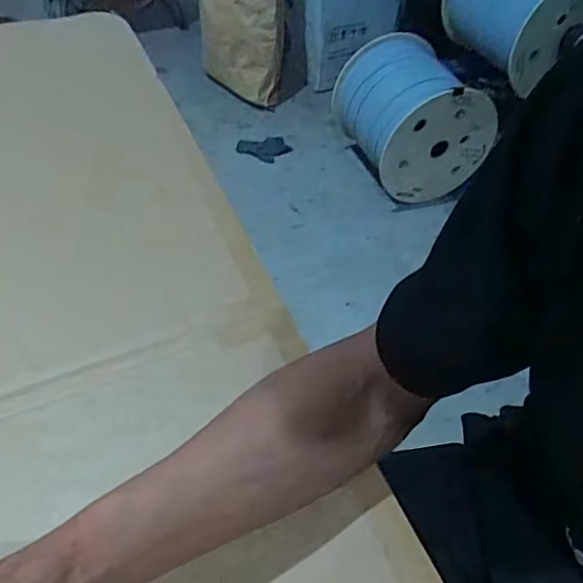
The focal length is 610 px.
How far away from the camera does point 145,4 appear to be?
259.2 cm

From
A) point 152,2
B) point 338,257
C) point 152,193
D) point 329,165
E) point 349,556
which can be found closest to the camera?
point 349,556

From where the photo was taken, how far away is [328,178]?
177.2cm

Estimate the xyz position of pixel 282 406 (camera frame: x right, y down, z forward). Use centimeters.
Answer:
(-0.6, 7.4, 39.4)

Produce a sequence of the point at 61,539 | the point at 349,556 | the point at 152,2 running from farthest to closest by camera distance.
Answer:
the point at 152,2 → the point at 349,556 → the point at 61,539

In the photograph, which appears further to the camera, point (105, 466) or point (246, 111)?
point (246, 111)

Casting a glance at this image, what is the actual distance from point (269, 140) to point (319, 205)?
0.325 metres

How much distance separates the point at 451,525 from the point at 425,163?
1333 millimetres

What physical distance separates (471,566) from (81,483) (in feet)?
0.978

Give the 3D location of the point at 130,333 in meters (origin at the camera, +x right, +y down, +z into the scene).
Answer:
(-0.138, 0.036, 0.526)

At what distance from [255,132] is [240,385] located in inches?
59.41

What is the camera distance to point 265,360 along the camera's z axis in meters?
0.510

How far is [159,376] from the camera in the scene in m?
0.500

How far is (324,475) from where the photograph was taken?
395 mm

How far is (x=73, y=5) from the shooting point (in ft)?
8.306

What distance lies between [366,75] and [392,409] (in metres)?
1.451

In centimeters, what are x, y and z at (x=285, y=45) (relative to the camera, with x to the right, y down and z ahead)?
(-2.1, -81.2, 202.7)

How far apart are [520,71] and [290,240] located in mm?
719

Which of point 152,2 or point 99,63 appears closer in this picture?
point 99,63

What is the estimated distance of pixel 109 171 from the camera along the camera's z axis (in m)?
0.606

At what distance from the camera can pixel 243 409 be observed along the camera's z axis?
1.305ft

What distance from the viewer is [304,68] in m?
2.089

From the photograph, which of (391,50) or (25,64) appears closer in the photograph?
(25,64)
